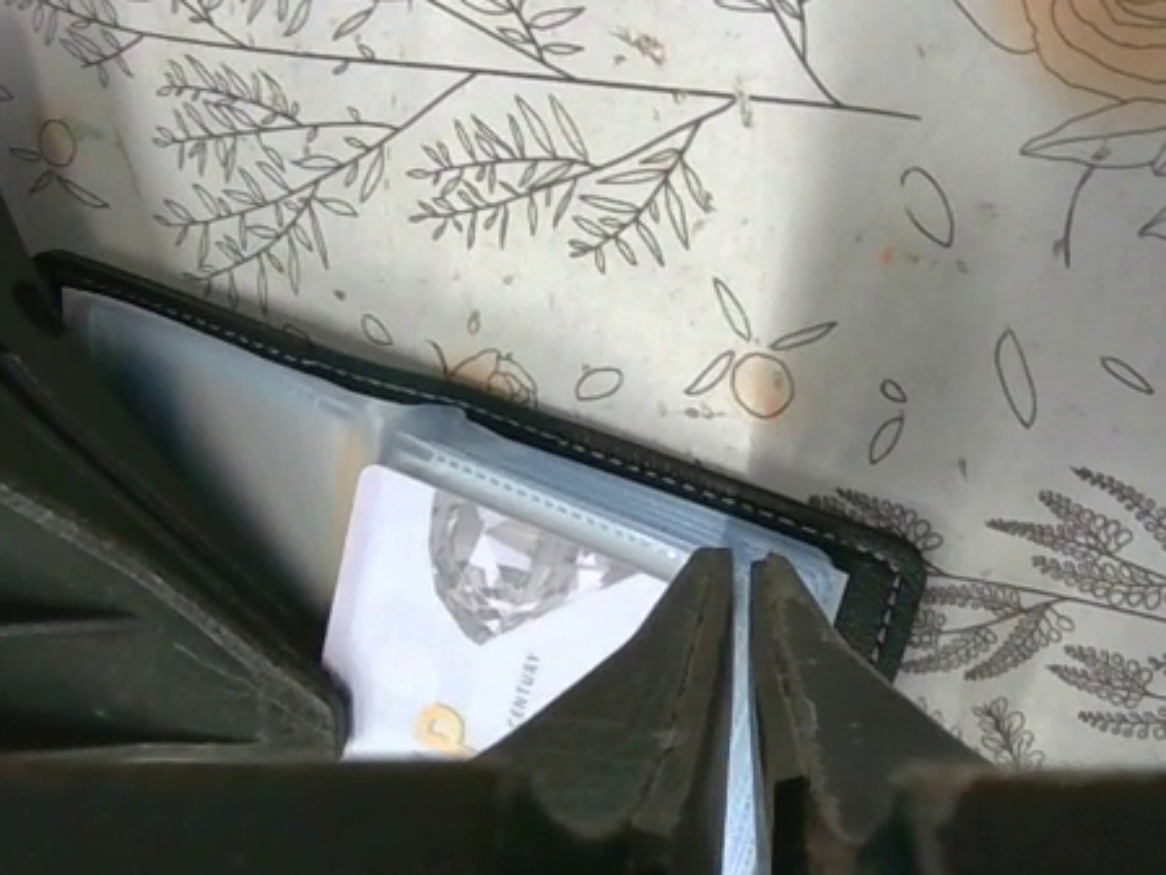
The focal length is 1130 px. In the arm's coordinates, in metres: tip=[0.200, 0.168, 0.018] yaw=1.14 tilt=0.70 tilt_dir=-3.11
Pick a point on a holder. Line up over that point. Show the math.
Holder: at (860, 549)
Spot straight below the gripper: (775, 544)
Offset right in the image ~ 0.013 m
Offset up in the image ~ 0.000 m
Image right, in the arm's axes = (cos(yaw), sin(yaw)) = (cos(1.14), sin(1.14)) = (0.418, 0.909)
Image up, in the arm's axes = (-sin(yaw), cos(yaw)) = (-0.909, 0.418)
Move = offset right * image right + offset up * image up = 0.013 * (0.418, 0.909) + 0.000 * (-0.909, 0.418) = (0.005, 0.012) m
New position = tip + move = (0.200, 0.168) + (0.005, 0.012) = (0.205, 0.180) m
Distance to move = sqrt(0.005**2 + 0.012**2) = 0.013 m
Lined up before moving (within 0.02 m)? 0.013 < 0.02, so yes
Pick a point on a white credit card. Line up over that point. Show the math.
White credit card: at (473, 603)
Spot straight below the gripper: (775, 544)
Offset right in the image ~ -0.043 m
Offset up in the image ~ -0.010 m
Image right, in the arm's axes = (cos(yaw), sin(yaw)) = (cos(1.14), sin(1.14)) = (0.418, 0.909)
Image up, in the arm's axes = (-sin(yaw), cos(yaw)) = (-0.909, 0.418)
Move = offset right * image right + offset up * image up = -0.043 * (0.418, 0.909) + (-0.010) * (-0.909, 0.418) = (-0.009, -0.043) m
New position = tip + move = (0.200, 0.168) + (-0.009, -0.043) = (0.191, 0.125) m
Distance to move = sqrt((-0.009)**2 + (-0.043)**2) = 0.044 m
Lined up before moving (within 0.02 m)? 0.044 >= 0.02, so no
